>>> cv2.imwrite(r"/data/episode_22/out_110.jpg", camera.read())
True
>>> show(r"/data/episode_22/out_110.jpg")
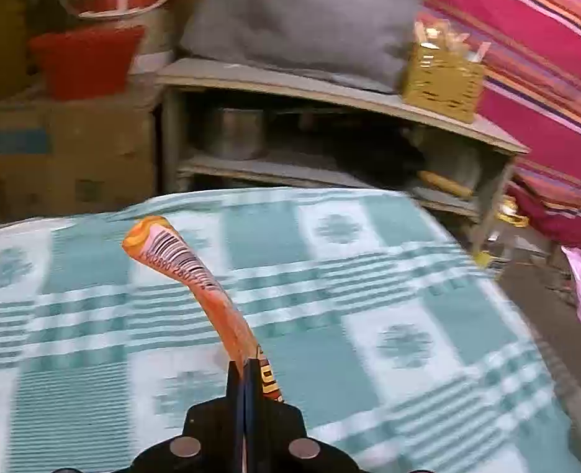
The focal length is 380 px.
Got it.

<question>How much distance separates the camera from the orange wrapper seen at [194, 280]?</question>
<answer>12.9 cm</answer>
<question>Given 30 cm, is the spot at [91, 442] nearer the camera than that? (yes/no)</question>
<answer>yes</answer>
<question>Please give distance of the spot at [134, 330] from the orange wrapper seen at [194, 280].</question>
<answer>14.6 cm</answer>
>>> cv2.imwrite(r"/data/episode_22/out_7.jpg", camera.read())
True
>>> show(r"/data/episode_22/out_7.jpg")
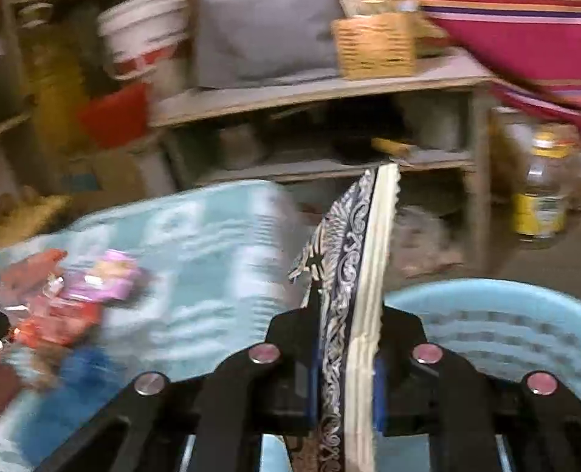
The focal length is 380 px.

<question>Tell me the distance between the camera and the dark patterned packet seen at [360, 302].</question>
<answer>8.6 cm</answer>
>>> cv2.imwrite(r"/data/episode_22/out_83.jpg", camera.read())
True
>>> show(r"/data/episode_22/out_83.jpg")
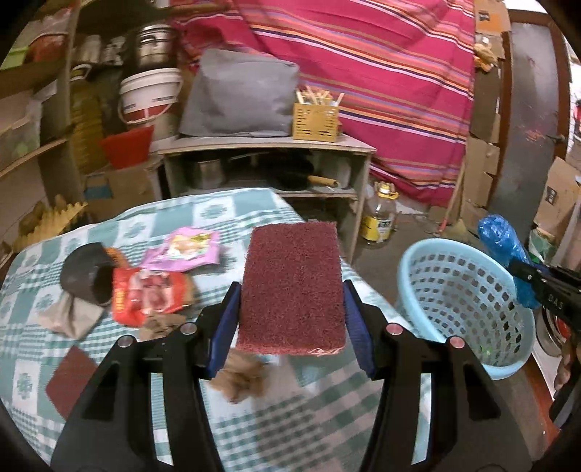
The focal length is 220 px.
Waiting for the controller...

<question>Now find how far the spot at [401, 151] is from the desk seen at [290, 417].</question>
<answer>131.4 cm</answer>
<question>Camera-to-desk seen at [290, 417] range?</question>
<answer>13.1 cm</answer>
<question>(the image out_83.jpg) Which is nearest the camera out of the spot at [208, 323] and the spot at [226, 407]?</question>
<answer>the spot at [208, 323]</answer>
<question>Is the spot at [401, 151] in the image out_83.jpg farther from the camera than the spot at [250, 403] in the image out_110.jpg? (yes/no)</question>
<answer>yes</answer>
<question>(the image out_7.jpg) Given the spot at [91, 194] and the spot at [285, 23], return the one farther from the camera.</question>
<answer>the spot at [91, 194]</answer>
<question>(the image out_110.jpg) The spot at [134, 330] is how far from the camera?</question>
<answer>24.5 cm</answer>
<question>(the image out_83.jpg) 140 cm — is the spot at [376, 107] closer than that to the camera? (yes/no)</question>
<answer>yes</answer>
